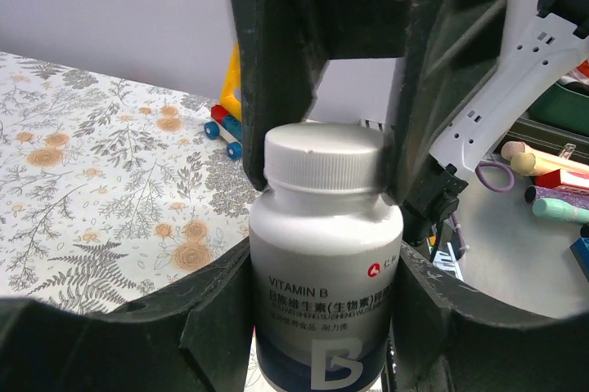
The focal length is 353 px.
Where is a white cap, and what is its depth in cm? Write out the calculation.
Location: (327, 157)
Opposite edges: (265, 154), (380, 161)
Apparent size = √((380 − 265)² + (161 − 154)²) = 115 px
Real size ≈ 3.2 cm
Depth = focal length × real size ÷ apparent size = 353 × 3.2 ÷ 115 = 9.8 cm
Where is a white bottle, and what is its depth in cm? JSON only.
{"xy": [323, 204], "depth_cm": 9.5}
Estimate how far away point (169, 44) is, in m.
0.66
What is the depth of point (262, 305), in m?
0.11
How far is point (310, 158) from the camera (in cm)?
9.0
